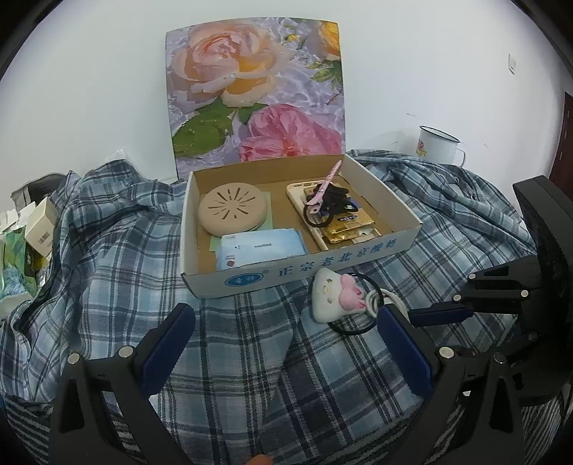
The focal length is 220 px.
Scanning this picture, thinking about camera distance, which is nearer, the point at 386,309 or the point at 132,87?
the point at 386,309

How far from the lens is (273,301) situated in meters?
0.184

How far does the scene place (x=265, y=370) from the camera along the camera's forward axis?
0.431ft

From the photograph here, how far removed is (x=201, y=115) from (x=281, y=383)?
35.7 cm

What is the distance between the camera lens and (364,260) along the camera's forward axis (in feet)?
0.689

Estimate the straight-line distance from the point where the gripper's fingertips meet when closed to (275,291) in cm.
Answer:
6.3

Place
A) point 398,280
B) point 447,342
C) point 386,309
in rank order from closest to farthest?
point 386,309, point 447,342, point 398,280

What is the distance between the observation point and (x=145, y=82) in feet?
0.797

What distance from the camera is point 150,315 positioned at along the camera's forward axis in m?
0.169

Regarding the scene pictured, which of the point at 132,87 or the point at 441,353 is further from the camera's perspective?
the point at 132,87

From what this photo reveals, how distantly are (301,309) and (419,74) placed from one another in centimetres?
58.1

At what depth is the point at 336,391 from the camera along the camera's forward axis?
0.127 metres

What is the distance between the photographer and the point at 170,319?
0.284 feet

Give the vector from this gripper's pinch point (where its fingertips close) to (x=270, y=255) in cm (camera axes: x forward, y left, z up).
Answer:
(5.5, 1.3, 2.2)

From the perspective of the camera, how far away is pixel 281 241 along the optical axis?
0.650 feet

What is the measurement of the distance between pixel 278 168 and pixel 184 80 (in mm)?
214

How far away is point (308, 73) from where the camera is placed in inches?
11.16

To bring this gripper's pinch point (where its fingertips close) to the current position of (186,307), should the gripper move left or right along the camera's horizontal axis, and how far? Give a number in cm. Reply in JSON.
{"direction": "left", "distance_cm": 4.9}

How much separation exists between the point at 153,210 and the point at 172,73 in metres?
0.224

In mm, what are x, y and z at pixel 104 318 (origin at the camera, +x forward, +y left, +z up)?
(150, 177, -75)

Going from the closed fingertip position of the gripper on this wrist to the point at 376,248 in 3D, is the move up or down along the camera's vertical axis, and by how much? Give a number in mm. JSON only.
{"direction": "up", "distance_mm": 27}

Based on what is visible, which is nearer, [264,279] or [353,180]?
[264,279]

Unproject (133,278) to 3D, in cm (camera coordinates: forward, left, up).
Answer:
(18.3, 15.5, -3.8)

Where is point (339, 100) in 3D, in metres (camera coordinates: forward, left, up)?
(0.315, -0.092, 0.242)

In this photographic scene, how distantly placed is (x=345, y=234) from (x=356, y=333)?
10.7 centimetres

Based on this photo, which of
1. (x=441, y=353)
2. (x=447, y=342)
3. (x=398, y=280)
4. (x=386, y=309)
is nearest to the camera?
(x=441, y=353)

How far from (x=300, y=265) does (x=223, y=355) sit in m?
0.094
